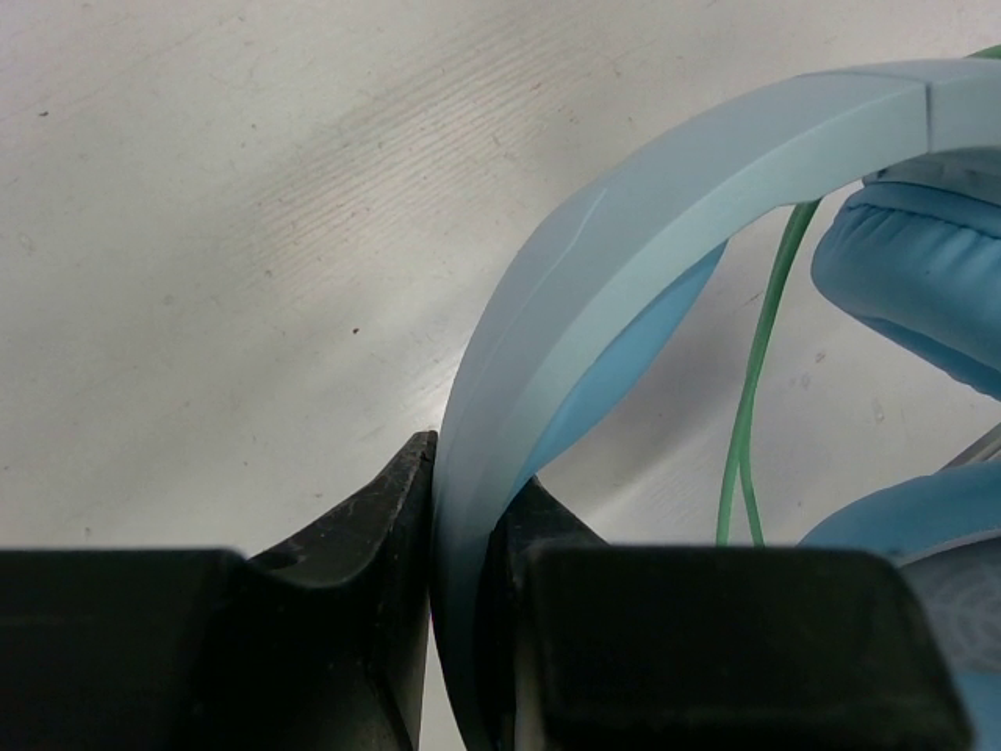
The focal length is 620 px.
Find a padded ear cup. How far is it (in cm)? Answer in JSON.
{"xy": [909, 257], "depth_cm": 11.3}
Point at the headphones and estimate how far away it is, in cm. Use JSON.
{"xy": [602, 282], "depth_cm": 8.0}
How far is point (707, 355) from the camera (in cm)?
30.9
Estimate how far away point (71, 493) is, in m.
0.25
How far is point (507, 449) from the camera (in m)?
0.09
